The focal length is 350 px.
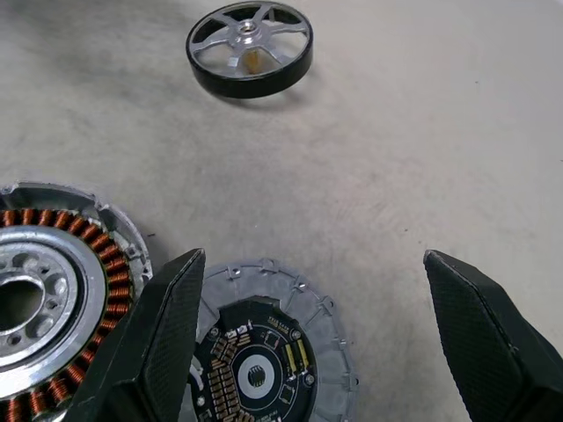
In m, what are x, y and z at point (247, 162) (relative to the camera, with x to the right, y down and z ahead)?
(-0.015, -0.025, 0.184)

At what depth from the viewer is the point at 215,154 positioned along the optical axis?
18.5cm

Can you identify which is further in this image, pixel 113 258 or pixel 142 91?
pixel 142 91

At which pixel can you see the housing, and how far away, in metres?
(54, 298), 0.119 metres

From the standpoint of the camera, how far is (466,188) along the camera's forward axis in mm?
191

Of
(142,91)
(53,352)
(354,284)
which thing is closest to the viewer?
(53,352)

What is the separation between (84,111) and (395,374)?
199 millimetres

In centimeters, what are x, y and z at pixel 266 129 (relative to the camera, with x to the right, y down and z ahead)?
(-0.6, -4.5, 19.7)

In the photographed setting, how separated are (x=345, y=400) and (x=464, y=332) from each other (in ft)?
0.18

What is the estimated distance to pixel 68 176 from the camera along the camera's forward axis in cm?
16.4

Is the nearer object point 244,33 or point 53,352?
point 53,352

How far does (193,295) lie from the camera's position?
89 mm

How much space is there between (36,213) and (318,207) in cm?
12.1

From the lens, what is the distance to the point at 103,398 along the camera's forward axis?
0.183ft

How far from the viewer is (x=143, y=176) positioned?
17.2 centimetres

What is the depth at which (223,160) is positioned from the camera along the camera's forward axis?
0.18m

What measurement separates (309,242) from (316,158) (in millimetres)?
50

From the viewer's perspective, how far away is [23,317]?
12.2cm
